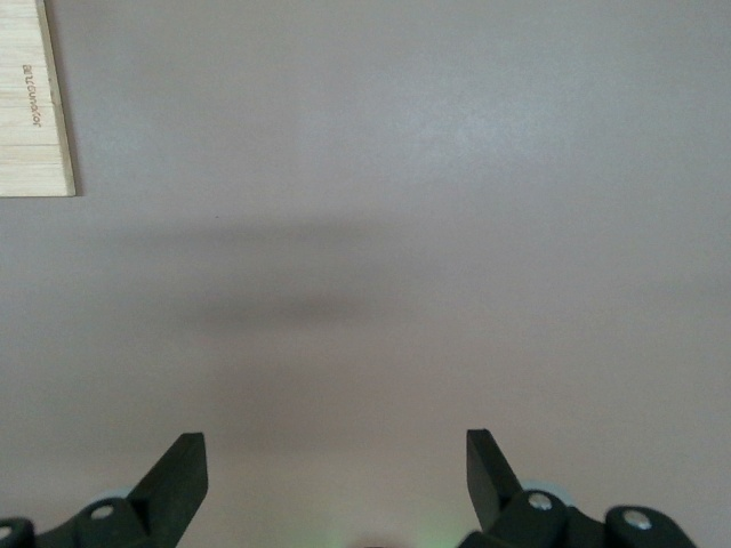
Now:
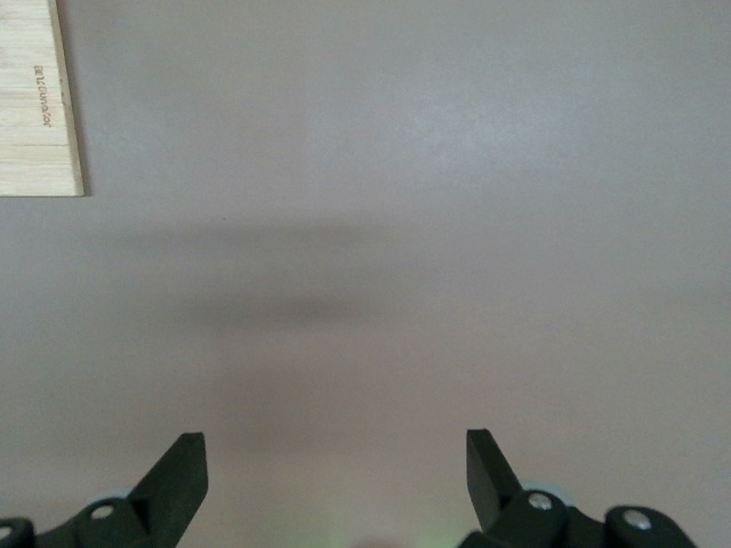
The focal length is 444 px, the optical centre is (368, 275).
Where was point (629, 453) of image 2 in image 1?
[626, 448]
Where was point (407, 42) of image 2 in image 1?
[398, 37]
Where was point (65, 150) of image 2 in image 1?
[56, 149]
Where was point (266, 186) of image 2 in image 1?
[259, 184]
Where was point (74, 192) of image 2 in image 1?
[66, 192]
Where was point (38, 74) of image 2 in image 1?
[27, 74]
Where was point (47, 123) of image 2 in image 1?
[37, 123]
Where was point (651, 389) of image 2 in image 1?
[647, 383]
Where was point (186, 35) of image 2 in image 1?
[176, 33]
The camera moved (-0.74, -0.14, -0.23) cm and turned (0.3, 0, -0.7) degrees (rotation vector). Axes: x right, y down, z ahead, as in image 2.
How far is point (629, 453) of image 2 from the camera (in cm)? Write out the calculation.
In image 1: (626, 448)
Lens distortion: small
Corrected for the turn = (626, 448) rotated by (-0.3, 0, 0.7) degrees = (624, 454)
Shift in x = 624 - 629 = -5 px, too small to triangulate
Depth ≈ 61.4 cm
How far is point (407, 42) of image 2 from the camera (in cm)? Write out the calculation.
In image 1: (398, 37)
Lens distortion: small
Corrected for the turn = (398, 37) rotated by (-0.3, 0, 0.7) degrees = (401, 40)
Shift in x = 401 - 407 = -6 px, too small to triangulate
Depth ≈ 51.3 cm
